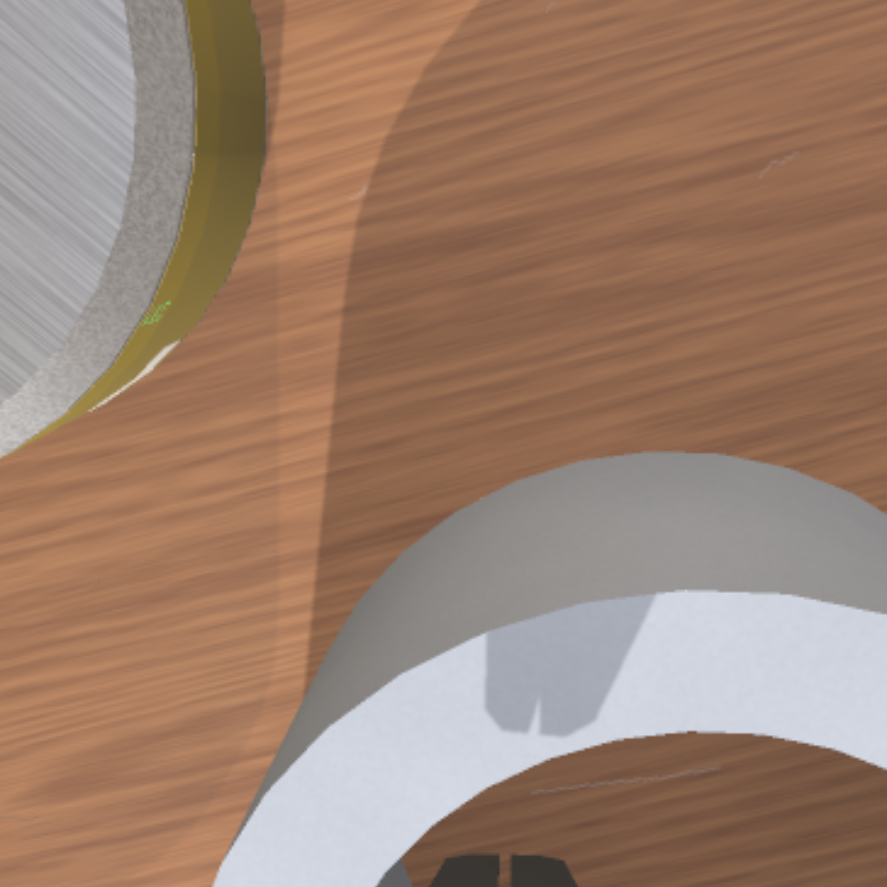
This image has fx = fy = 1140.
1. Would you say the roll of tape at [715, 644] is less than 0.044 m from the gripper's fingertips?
yes
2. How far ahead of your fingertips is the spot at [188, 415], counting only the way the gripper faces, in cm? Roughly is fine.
Estimated 6 cm.
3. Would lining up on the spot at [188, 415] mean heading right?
no
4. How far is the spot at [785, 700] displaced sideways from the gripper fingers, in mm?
25 mm right.
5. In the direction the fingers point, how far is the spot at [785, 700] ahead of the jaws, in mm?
7 mm from the fingertips.
